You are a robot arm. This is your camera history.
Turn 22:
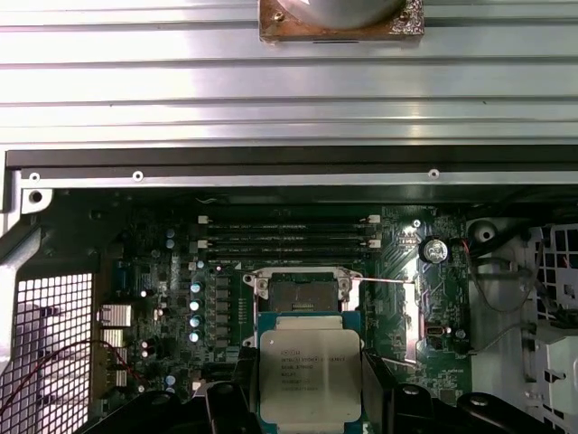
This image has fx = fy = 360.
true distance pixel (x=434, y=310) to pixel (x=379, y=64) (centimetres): 23.6
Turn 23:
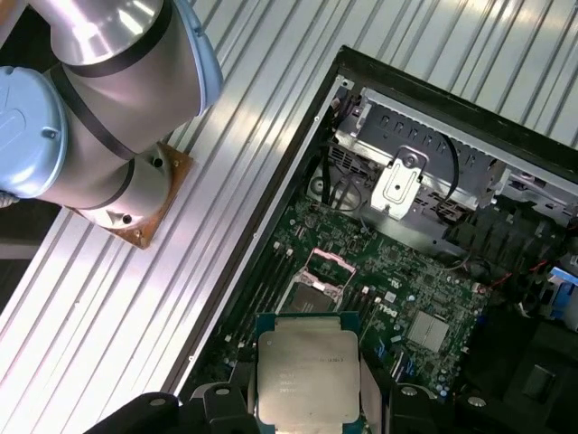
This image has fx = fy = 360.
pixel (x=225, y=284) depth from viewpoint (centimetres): 36.0
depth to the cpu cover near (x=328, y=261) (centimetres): 50.5
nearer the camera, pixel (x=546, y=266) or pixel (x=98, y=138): pixel (x=98, y=138)
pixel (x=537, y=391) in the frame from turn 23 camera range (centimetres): 35.9
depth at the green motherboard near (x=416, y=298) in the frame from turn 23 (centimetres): 49.2
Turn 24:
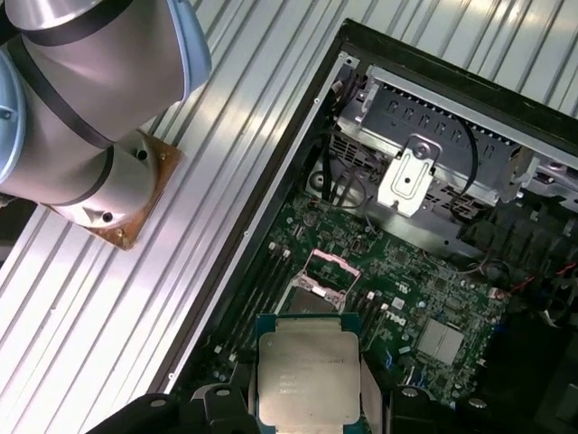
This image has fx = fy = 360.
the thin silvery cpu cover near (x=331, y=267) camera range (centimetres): 45.7
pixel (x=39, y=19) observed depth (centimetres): 24.8
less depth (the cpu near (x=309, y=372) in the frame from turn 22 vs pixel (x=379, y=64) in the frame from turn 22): cpu near (x=309, y=372) in the frame from turn 22
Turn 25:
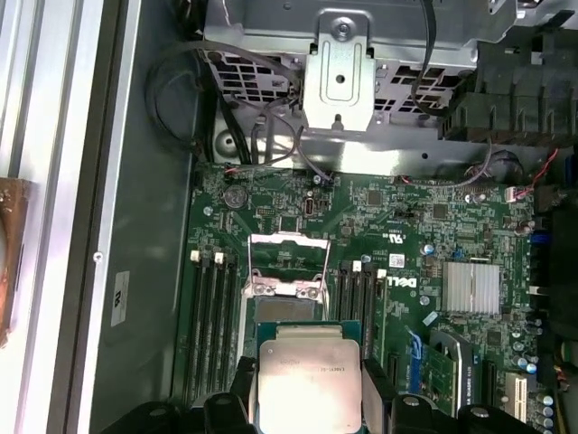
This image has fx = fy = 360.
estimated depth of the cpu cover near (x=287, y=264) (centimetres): 31.3
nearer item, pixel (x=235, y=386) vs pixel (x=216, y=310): pixel (x=235, y=386)
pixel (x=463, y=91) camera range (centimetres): 25.7
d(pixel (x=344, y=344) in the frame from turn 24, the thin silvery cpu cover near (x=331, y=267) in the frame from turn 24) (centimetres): 31.0
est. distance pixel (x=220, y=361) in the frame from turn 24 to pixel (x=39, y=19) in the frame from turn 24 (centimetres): 38.6
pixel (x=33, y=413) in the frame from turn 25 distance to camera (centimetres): 32.5
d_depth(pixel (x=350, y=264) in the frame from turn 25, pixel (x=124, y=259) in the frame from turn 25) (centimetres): 10.1
